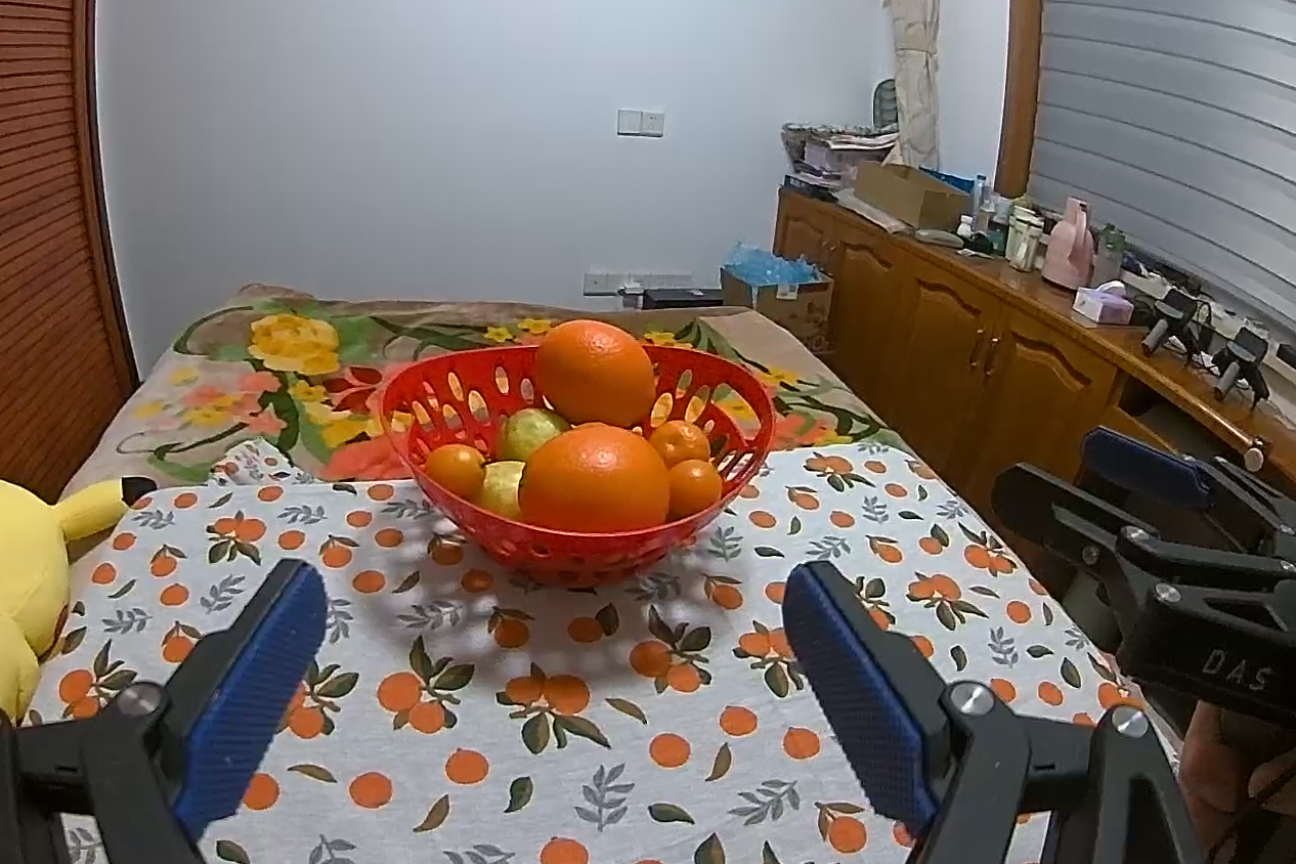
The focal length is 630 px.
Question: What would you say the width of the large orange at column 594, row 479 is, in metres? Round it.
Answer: 0.08 m

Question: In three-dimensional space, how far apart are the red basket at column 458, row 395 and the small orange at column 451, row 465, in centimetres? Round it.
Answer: 11 cm

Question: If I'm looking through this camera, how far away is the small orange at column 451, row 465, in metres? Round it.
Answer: 0.37 m

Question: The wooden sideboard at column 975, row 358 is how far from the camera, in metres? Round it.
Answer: 1.37 m

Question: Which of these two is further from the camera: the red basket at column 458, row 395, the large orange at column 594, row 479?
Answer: the red basket

